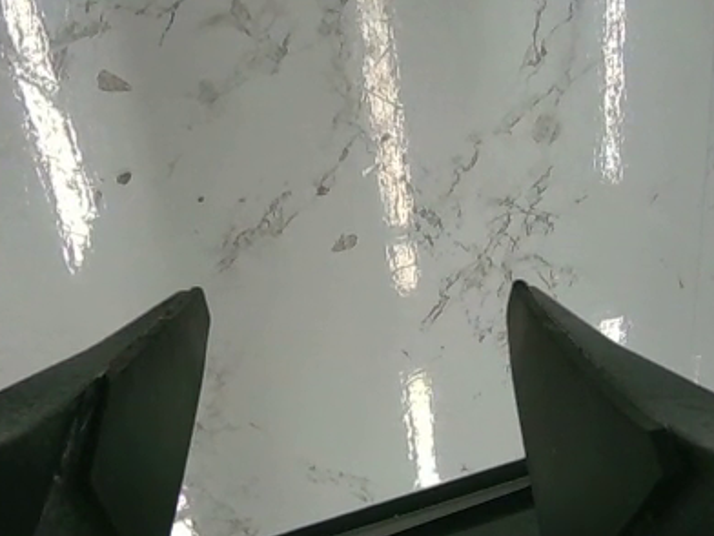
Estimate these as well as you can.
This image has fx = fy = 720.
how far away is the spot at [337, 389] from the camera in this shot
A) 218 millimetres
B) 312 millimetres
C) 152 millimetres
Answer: B
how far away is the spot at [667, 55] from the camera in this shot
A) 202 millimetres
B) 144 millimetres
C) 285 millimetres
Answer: C
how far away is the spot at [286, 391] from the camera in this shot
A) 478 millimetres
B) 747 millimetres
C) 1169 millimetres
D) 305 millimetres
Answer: D
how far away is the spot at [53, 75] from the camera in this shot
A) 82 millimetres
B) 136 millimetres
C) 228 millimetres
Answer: C
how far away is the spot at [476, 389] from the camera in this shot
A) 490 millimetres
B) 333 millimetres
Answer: B
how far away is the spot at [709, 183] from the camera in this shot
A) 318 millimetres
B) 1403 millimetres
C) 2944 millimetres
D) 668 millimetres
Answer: A
